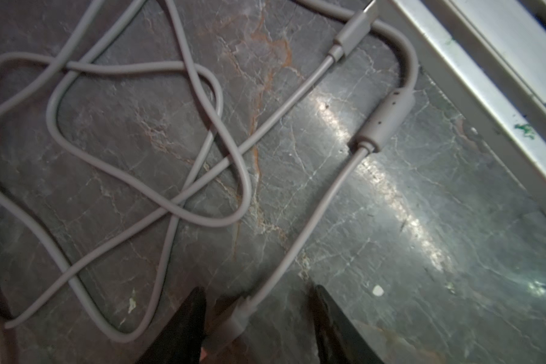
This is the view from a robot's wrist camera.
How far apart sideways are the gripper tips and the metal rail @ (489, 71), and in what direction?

right by 106 millimetres

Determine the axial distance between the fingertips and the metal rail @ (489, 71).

42 millimetres

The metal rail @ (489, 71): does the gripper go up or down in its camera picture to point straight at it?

up

